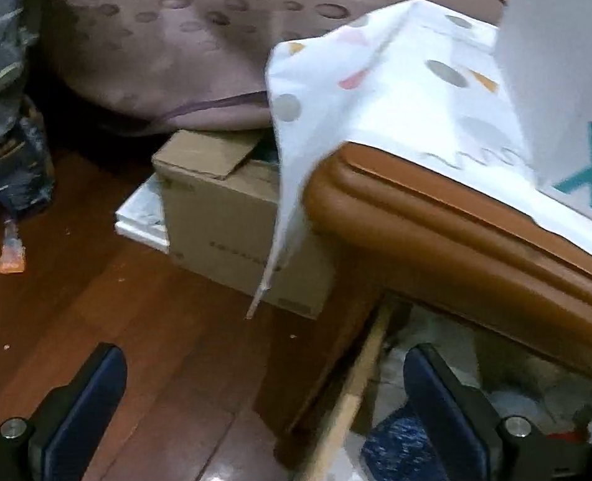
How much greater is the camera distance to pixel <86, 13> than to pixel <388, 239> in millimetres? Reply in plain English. Depth difference is 364 mm.
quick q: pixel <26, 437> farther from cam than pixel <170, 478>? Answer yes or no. No
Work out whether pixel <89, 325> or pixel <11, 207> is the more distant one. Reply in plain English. The more distant is pixel <11, 207>.
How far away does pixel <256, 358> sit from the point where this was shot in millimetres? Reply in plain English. Maybe 589 mm.
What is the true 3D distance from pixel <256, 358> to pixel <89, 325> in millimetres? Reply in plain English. About 291 mm.
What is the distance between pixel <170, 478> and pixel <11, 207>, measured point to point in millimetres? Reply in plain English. Estimated: 651 mm.
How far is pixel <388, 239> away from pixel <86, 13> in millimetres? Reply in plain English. Looks like 667 mm.
